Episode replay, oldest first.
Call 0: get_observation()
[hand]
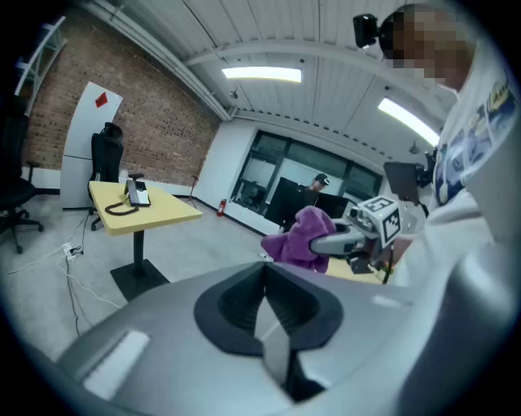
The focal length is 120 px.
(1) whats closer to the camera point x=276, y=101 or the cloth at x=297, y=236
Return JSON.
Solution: {"answer": "cloth at x=297, y=236"}
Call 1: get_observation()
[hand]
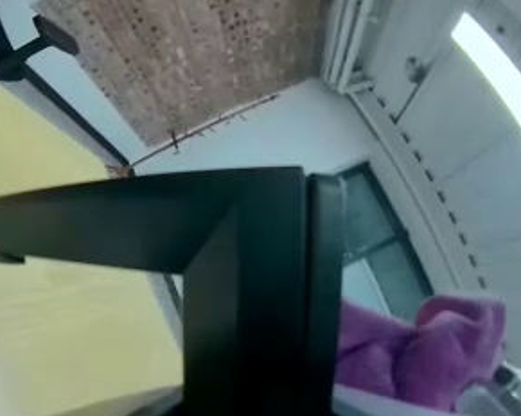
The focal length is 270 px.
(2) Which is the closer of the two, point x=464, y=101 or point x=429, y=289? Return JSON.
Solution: {"answer": "point x=464, y=101"}
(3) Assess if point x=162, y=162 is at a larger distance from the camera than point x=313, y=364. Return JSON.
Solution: {"answer": true}
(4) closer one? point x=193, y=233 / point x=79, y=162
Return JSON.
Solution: {"answer": "point x=193, y=233"}
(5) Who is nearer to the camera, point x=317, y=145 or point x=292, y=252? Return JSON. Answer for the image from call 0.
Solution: {"answer": "point x=292, y=252"}
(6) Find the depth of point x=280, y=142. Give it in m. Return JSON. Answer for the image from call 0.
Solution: {"answer_m": 2.81}
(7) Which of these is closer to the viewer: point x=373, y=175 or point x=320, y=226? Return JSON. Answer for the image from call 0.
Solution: {"answer": "point x=320, y=226"}
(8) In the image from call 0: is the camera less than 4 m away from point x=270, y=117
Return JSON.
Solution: {"answer": true}
